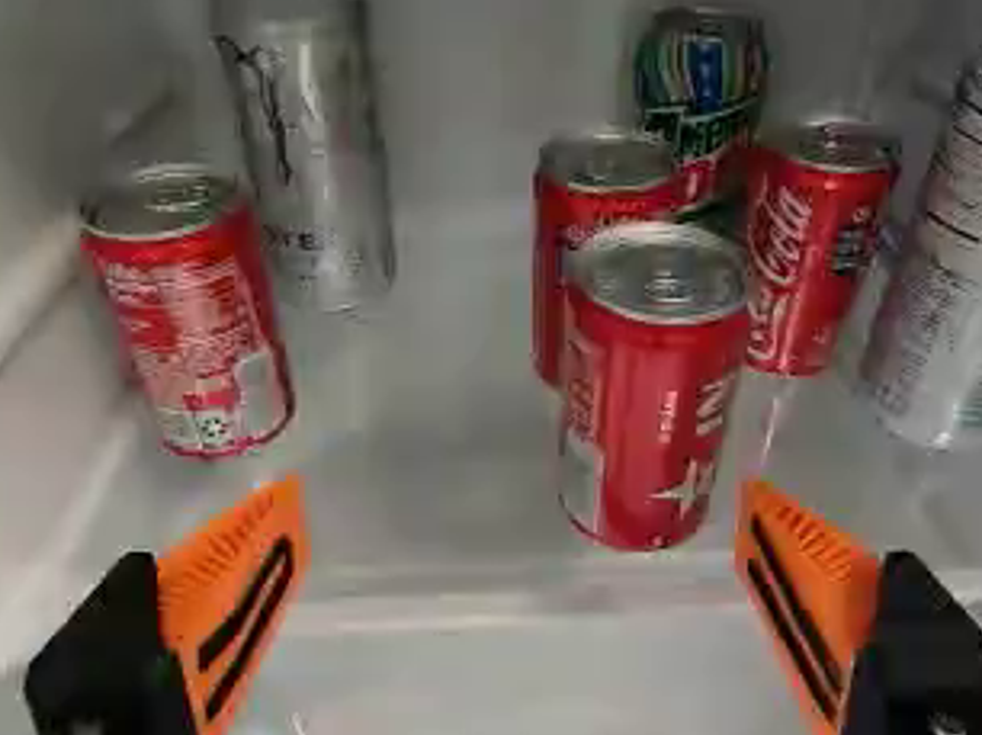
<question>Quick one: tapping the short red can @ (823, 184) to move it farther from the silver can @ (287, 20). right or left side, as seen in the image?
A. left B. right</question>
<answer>A</answer>
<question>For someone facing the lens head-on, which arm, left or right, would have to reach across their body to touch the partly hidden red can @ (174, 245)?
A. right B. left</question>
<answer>B</answer>
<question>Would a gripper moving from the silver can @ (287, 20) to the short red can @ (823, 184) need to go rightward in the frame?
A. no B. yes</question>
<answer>B</answer>
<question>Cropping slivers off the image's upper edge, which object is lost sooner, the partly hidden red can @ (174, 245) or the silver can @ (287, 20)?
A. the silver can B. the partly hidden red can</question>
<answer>A</answer>
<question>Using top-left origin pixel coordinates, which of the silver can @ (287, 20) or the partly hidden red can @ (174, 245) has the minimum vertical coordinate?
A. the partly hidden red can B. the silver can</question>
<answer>B</answer>
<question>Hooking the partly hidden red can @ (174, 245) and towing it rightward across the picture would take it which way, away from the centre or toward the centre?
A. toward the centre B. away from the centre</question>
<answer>A</answer>
